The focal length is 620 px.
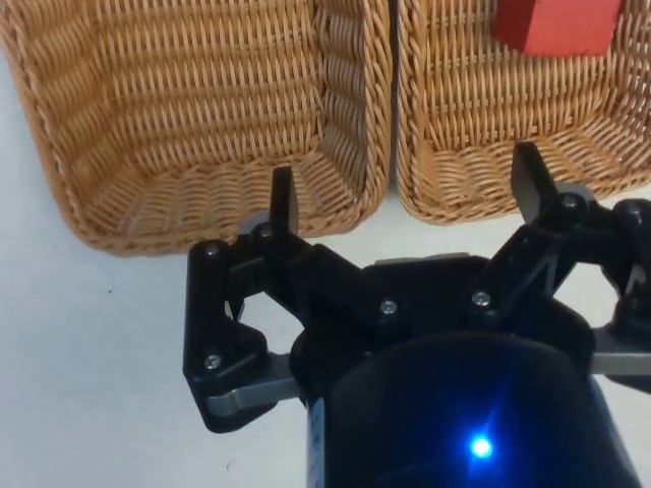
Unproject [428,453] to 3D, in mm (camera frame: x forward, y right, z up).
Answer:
(103, 17, -33)

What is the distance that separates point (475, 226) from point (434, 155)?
0.08m

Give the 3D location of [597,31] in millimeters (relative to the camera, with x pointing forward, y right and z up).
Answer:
(352, 152, 126)

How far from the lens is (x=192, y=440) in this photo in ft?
1.88

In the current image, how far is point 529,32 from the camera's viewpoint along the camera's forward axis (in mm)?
348

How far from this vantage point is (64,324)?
0.48 m

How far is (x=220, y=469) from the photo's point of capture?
59.8 cm

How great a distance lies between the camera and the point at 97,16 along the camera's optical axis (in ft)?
1.19

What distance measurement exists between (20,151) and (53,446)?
28.3 centimetres

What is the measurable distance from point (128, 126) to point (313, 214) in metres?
0.13

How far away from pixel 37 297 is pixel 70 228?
4.98 inches

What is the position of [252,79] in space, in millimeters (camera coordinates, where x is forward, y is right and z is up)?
(394, -47, 111)

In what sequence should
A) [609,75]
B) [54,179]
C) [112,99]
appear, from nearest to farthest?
[54,179] → [112,99] → [609,75]

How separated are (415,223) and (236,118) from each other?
0.521 ft

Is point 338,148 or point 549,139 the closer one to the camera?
point 338,148

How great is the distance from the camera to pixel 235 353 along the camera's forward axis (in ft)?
0.48

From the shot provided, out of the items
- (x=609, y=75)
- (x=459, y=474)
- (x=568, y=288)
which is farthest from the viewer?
(x=568, y=288)

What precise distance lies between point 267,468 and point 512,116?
39.8cm

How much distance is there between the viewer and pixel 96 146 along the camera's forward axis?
0.38m

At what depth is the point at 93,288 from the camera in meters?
0.47

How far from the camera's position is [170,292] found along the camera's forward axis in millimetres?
481

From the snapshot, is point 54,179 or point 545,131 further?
point 545,131

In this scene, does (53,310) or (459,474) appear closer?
(459,474)
